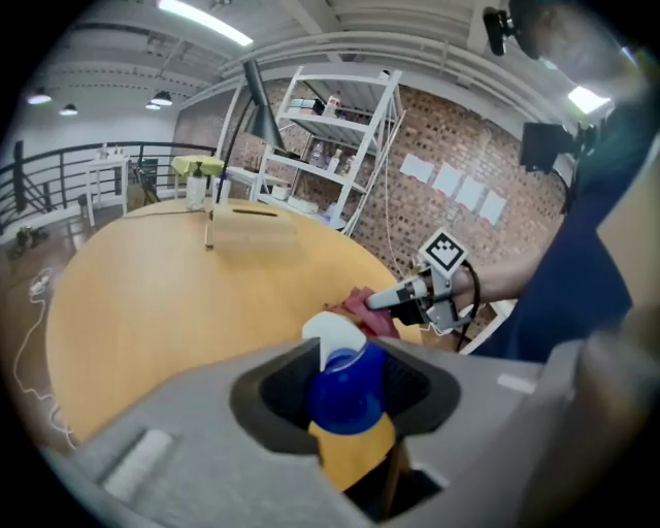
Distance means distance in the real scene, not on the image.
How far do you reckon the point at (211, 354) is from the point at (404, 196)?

Looks like 172.7 centimetres.

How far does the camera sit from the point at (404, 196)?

Its depth is about 143.4 centimetres.

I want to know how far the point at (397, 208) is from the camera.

Close to 149.8 centimetres.

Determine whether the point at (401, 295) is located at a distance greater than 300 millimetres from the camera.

no

